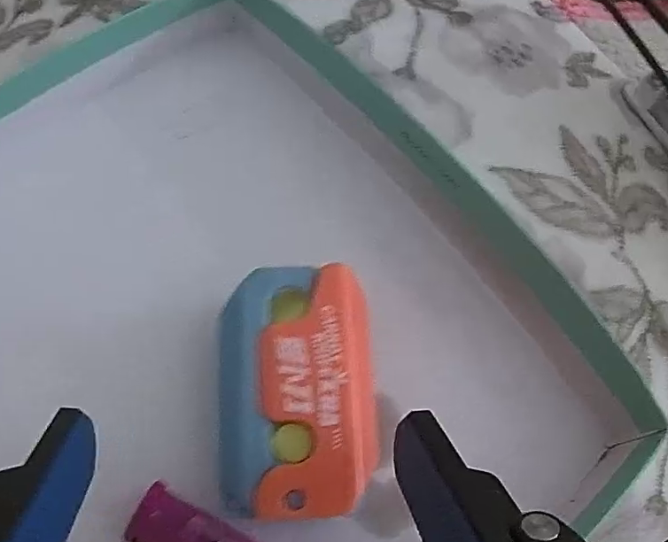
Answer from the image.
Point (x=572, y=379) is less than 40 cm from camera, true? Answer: yes
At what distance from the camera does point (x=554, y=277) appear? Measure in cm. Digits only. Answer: 15.3
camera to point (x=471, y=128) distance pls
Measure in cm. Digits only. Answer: 20.8
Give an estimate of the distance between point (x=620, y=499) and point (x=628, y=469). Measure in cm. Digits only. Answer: 1.4
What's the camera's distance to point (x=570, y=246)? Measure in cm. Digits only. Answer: 19.0
